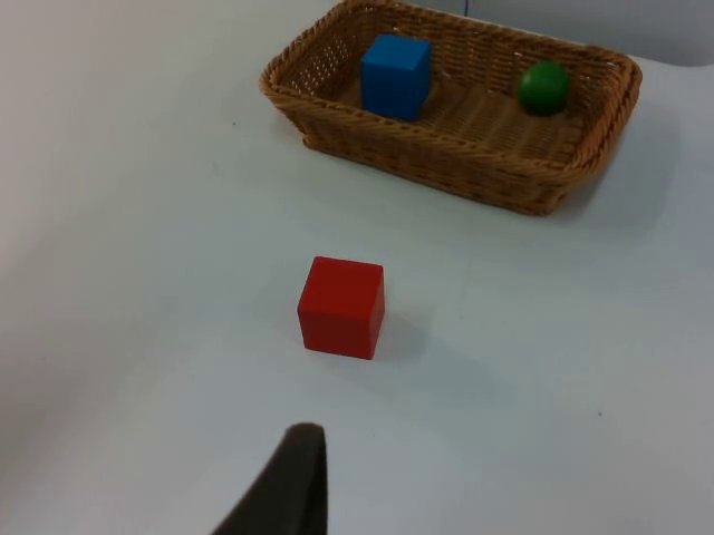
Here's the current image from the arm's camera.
| basket pixel | [446, 167] |
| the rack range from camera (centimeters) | not found |
| red cube in frame | yes |
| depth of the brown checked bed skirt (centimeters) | no brown checked bed skirt in view |
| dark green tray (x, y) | no dark green tray in this image |
